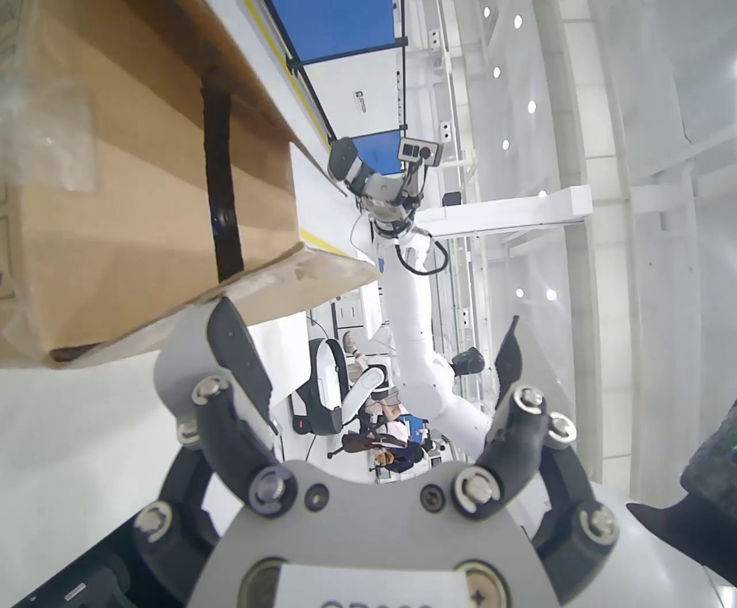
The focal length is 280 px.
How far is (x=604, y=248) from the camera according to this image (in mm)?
5016

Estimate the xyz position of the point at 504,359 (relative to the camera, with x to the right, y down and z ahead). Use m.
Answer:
(0.050, 0.022, 0.107)

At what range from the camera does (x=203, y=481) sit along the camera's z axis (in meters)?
0.07

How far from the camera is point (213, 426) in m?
0.07

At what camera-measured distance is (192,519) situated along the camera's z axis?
64 millimetres

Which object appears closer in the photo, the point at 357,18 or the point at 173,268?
the point at 173,268

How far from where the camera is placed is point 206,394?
0.245ft

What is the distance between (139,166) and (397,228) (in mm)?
348

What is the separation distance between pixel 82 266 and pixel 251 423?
11.2cm

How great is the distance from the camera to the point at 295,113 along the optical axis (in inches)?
107.56

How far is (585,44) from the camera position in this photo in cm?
456.3

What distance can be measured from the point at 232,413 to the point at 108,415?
29.0 centimetres

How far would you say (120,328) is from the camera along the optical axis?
0.13m

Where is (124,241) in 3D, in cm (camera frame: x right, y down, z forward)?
(-12.7, -3.1, 13.2)

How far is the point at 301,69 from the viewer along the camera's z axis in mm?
2634

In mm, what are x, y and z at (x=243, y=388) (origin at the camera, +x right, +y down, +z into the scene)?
(-42, 27, 85)

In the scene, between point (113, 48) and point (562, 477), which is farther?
point (113, 48)

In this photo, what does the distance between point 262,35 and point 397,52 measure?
1.24 m

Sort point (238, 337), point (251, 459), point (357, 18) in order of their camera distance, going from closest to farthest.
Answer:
point (251, 459) < point (238, 337) < point (357, 18)

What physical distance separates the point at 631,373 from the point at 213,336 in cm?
716.4

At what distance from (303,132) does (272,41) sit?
0.86m

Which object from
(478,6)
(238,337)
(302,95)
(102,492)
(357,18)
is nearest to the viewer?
(238,337)

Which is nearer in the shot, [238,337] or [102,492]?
[238,337]
